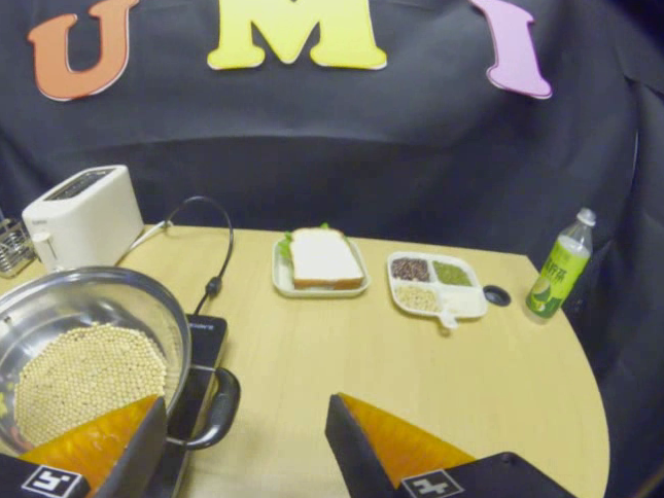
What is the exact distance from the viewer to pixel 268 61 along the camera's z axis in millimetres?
570

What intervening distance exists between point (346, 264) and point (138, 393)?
0.368 metres

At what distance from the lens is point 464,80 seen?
0.593 m

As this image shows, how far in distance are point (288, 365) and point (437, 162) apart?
56.7 cm

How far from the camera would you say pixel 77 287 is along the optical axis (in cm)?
27.7

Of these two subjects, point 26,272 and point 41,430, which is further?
point 26,272

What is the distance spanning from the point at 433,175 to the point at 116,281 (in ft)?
2.154

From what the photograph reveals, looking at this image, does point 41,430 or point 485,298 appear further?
point 485,298

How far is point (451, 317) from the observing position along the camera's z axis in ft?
1.504

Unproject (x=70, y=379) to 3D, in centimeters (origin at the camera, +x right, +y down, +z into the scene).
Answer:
(-24.7, 14.4, 22.4)

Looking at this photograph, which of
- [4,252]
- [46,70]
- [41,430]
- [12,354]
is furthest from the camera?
[46,70]

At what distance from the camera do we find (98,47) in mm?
468

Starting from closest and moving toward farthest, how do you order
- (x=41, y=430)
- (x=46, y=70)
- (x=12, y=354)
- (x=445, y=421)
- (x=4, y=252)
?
(x=41, y=430), (x=12, y=354), (x=445, y=421), (x=4, y=252), (x=46, y=70)

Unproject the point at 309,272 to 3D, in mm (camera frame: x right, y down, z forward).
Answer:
(-34, 39, 498)

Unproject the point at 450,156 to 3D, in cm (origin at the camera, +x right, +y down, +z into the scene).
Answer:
(27.2, -23.0, 68.4)

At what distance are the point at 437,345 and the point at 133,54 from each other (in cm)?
84.1

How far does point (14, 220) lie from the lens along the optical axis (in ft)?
1.384

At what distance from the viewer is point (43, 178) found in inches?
23.68

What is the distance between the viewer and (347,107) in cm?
63.1

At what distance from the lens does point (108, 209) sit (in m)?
0.477

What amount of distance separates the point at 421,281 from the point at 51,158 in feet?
2.935

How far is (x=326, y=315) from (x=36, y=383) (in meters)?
0.391

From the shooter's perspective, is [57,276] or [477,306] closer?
[57,276]
